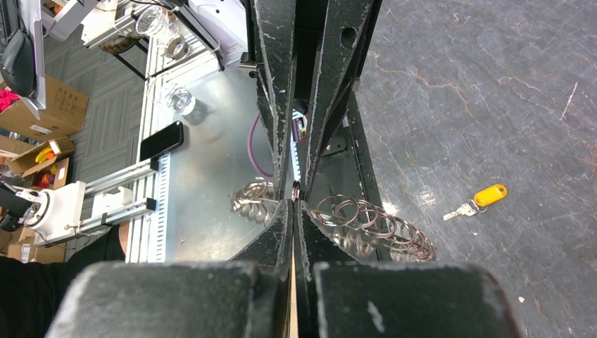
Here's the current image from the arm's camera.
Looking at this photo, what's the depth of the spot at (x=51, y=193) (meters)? 0.795 m.
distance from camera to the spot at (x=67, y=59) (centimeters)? 317.3 cm.
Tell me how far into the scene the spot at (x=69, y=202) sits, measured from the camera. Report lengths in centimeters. 80.9 cm.
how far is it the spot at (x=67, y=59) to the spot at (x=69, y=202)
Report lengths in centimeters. 323.4 cm.
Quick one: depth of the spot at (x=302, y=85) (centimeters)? 19.2 cm.
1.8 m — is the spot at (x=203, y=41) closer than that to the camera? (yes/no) Yes.
